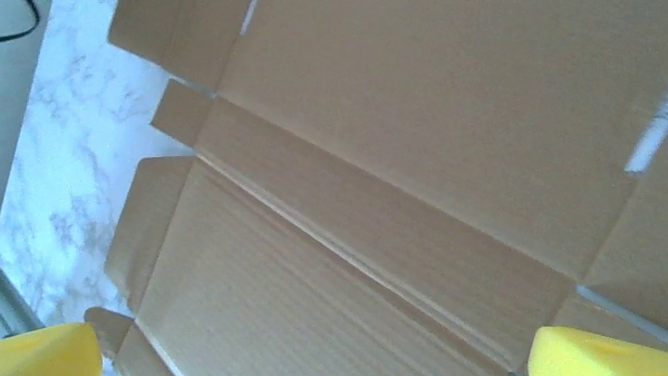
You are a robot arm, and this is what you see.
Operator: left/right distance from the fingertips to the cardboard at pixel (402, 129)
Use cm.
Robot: 4.9 cm to the right.
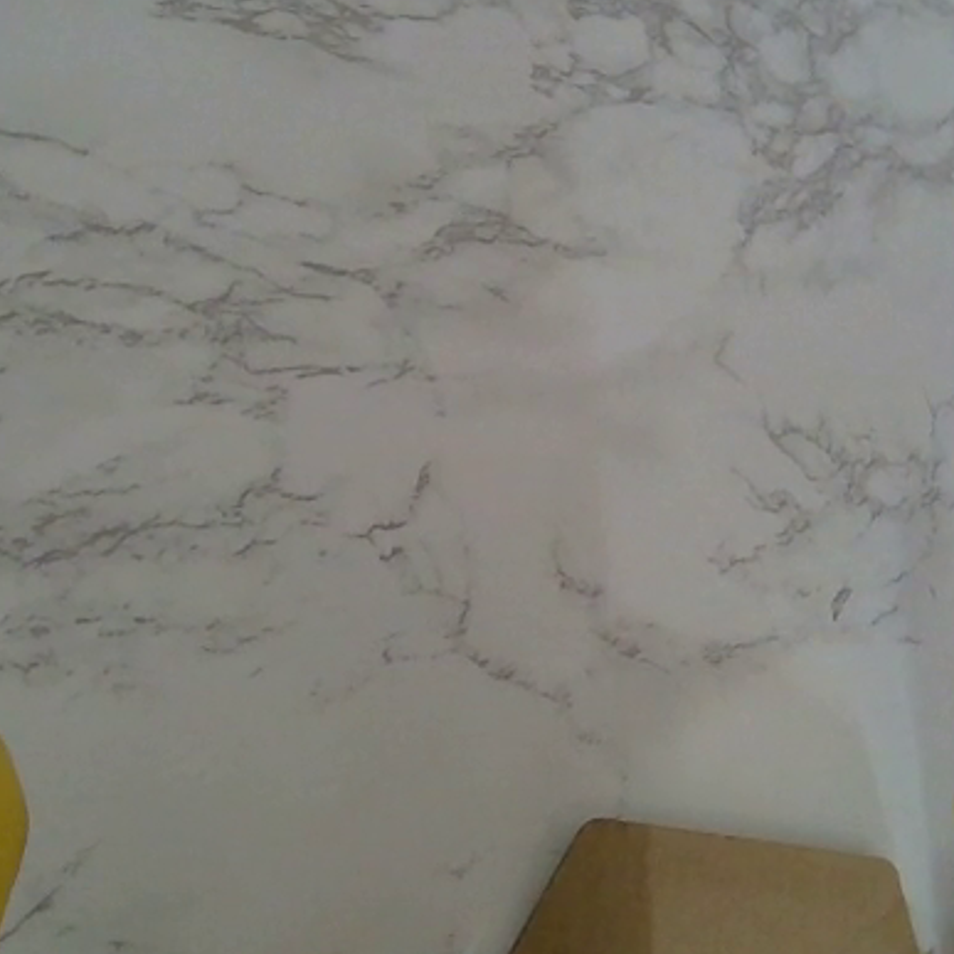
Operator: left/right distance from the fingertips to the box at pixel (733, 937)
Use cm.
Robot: 5.8 cm to the right.
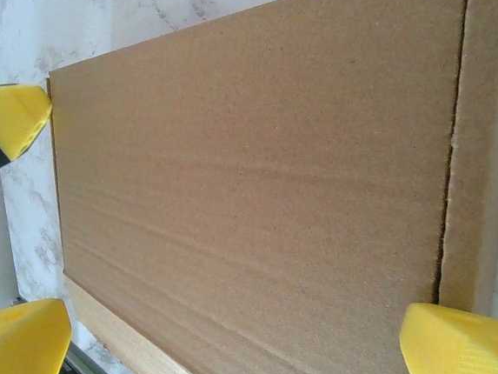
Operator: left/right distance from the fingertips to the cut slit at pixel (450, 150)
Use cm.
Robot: 5.3 cm to the right.
